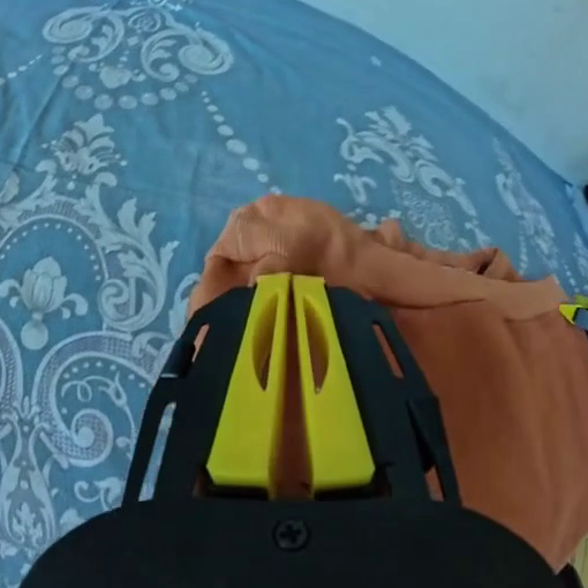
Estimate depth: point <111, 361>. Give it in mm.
Approx. 217 mm.
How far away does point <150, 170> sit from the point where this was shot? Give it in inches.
Approx. 11.2 in.
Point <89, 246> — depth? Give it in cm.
Approx. 23.6 cm.
